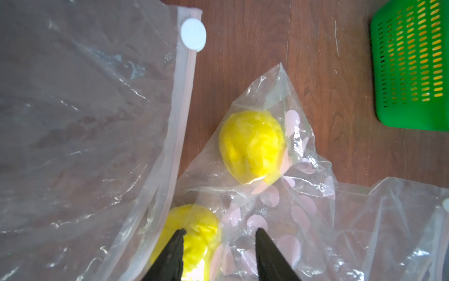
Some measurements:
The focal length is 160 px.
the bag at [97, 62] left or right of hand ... Left.
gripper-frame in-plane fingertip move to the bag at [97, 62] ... Left 11.1cm, up 8.5cm.
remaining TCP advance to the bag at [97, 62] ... 9.4cm.
